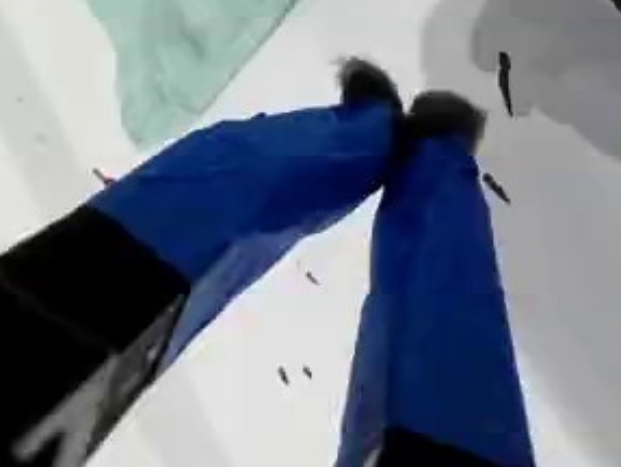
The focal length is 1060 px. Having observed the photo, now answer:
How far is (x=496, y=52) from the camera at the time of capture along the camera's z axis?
0.224 meters

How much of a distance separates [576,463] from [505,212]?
0.058 metres

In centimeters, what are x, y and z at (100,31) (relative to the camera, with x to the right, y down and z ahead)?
(-6.3, -6.1, 32.5)

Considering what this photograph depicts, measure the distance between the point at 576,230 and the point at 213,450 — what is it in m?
0.150

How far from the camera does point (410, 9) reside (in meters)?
0.238

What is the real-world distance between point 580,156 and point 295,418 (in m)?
0.115

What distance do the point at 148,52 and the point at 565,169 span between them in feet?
0.456

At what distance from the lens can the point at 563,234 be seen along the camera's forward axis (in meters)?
0.222

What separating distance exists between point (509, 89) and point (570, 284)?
4.4 cm

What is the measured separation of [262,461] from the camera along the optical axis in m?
0.304

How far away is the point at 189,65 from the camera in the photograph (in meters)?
0.295

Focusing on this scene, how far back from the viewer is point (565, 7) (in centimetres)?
20.9

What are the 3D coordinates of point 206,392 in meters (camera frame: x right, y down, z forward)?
(-0.031, 0.047, 0.319)

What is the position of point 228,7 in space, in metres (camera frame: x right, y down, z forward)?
(-0.021, -0.059, 0.277)

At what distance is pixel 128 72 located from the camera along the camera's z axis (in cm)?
31.7

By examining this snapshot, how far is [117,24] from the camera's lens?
0.315 metres

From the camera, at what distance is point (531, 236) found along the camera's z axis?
0.750 ft
